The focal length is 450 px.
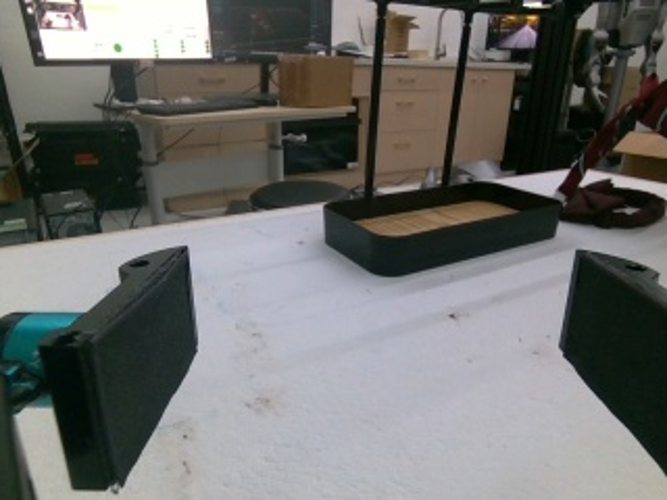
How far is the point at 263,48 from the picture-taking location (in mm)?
1845

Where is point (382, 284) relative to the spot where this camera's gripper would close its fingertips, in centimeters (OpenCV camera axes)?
(2.7, 1.8, 22.5)

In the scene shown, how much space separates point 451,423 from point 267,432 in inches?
3.13

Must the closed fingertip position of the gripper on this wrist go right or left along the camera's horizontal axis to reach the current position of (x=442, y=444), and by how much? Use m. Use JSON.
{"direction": "right", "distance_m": 0.035}

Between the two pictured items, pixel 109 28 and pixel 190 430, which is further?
pixel 109 28

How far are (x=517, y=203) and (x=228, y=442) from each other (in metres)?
0.392

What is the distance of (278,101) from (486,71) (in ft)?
4.425

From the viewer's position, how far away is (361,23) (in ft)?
7.864

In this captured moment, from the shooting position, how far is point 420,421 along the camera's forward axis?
198 millimetres

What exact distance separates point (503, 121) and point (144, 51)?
197.1 cm

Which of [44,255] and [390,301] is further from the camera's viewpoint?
[44,255]

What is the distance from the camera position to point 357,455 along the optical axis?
179 millimetres

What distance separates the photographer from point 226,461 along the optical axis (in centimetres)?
17.5

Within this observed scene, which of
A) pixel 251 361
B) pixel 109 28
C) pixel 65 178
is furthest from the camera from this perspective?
pixel 65 178

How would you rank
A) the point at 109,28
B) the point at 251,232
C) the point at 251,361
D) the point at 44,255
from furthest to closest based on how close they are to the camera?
1. the point at 109,28
2. the point at 251,232
3. the point at 44,255
4. the point at 251,361

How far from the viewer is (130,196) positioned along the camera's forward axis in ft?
6.971

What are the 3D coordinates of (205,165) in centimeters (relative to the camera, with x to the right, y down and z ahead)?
(-54.5, -35.8, 192.1)

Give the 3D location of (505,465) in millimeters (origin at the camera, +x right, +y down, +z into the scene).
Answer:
(67, 84, 175)

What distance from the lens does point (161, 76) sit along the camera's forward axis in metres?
1.718

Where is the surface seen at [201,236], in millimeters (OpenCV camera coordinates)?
(-128, -13, 436)

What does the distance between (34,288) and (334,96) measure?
1517mm

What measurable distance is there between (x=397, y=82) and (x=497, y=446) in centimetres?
234.0

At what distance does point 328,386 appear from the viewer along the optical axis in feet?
0.726

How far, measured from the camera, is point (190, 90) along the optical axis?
1.786m

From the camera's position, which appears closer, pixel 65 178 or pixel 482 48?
pixel 65 178

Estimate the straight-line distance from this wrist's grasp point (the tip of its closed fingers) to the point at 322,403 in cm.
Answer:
11.5

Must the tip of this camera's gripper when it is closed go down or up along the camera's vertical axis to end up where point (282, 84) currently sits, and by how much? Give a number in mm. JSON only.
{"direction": "up", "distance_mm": 635}
